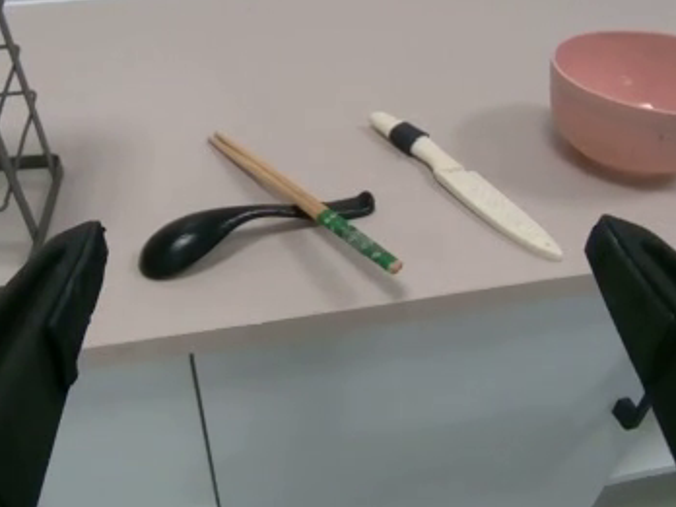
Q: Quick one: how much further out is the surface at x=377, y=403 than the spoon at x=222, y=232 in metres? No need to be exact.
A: around 0.06 metres
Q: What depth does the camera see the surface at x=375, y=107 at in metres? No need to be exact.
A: around 0.57 metres
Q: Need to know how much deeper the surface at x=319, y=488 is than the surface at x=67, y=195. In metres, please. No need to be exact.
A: around 0.07 metres
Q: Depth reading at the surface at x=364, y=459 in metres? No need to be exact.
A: around 0.50 metres
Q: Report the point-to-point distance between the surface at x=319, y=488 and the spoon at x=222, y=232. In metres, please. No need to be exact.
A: around 0.25 metres
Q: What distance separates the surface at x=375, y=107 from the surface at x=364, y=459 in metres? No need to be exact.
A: around 0.30 metres
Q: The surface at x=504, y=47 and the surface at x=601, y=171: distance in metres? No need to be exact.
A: around 0.24 metres
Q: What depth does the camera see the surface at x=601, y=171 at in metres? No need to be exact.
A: around 0.49 metres
